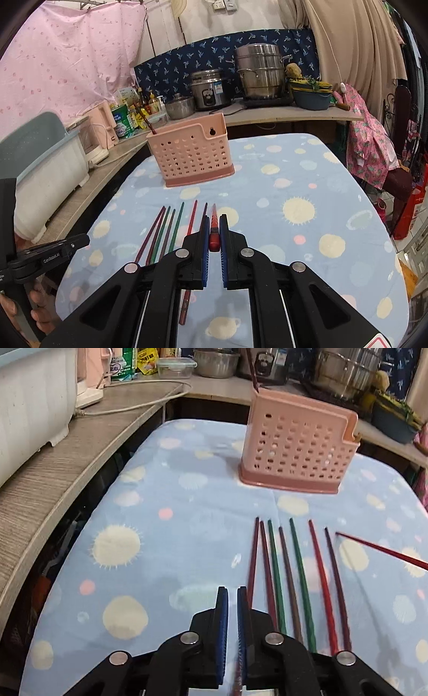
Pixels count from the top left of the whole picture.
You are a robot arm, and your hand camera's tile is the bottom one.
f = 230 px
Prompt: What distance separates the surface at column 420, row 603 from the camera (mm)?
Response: Roughly 225 mm.

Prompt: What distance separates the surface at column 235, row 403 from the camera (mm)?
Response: Roughly 629 mm.

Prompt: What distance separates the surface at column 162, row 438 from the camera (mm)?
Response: Roughly 455 mm.

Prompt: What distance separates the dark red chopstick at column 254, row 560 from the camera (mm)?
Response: Roughly 266 mm.

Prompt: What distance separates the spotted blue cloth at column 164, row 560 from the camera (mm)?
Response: Roughly 257 mm.

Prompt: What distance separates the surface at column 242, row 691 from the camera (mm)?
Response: Roughly 165 mm.

